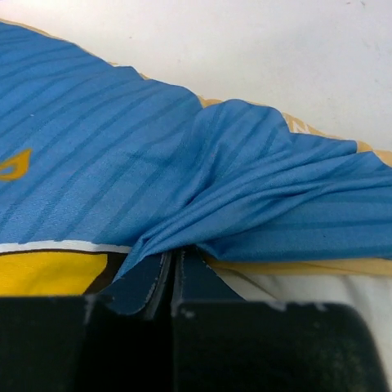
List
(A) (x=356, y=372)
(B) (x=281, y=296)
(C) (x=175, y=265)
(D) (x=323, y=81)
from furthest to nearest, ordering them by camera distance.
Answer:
(D) (x=323, y=81)
(B) (x=281, y=296)
(C) (x=175, y=265)
(A) (x=356, y=372)

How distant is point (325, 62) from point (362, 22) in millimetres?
65

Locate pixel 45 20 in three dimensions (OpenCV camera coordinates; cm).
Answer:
(-17.9, -20.9, 37.7)

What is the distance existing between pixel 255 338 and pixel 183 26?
1.320 feet

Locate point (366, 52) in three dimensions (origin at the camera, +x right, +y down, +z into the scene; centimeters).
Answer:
(19.2, -16.2, 36.3)

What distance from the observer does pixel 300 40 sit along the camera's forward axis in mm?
367

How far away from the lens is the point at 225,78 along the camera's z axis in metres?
0.363

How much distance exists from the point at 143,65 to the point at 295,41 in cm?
17.5

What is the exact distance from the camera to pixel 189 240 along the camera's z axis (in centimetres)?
11.8

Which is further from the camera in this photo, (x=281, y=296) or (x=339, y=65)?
(x=339, y=65)

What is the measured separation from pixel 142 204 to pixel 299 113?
10.85 inches

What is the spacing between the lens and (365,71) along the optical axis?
0.360m

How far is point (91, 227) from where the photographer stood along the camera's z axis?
129 mm

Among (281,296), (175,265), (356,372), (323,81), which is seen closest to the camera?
(356,372)

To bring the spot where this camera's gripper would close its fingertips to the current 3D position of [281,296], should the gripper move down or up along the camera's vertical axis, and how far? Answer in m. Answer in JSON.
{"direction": "down", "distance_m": 0.030}

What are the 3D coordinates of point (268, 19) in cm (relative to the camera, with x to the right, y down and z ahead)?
(8.4, -20.4, 37.1)

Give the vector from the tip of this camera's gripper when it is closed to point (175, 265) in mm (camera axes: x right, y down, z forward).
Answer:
(1, 3, -47)

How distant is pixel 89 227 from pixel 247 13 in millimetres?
347

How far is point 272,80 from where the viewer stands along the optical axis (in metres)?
0.361

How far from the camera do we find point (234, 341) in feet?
0.099

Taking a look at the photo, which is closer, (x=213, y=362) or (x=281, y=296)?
(x=213, y=362)

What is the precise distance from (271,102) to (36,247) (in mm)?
302

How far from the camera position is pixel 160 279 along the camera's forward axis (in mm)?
88

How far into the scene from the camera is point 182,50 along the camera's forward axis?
369 millimetres

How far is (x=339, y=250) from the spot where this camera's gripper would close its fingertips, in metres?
0.073

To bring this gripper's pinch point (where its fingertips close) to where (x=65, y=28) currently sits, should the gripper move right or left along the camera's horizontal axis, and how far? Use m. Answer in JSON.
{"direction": "left", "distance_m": 0.147}

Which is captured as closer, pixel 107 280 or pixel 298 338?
pixel 298 338
